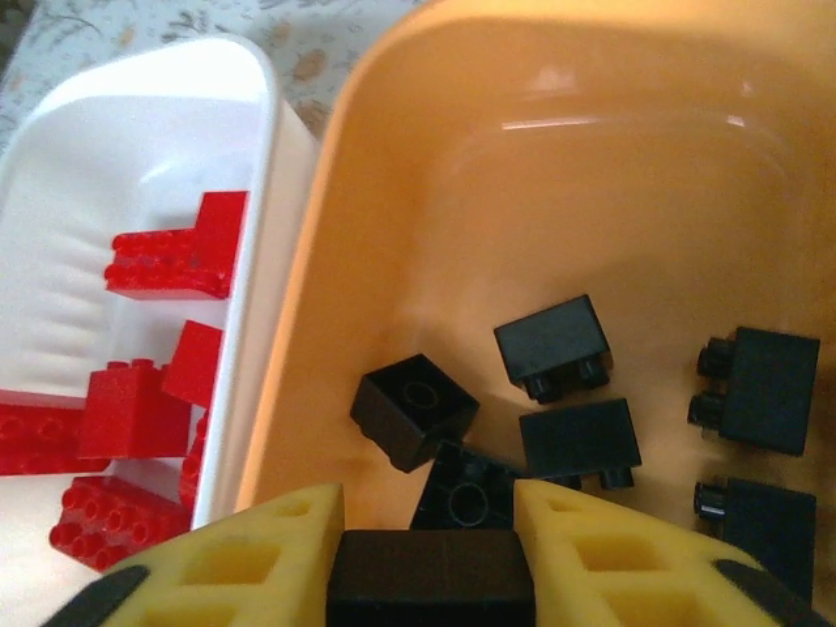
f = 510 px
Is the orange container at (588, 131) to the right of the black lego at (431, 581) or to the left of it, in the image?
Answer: right
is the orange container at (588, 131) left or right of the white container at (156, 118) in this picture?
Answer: right
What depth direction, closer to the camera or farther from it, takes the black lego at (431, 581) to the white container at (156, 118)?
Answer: farther
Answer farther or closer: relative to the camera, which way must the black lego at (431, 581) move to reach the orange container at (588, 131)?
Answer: farther
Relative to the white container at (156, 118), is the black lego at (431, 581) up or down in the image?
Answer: down
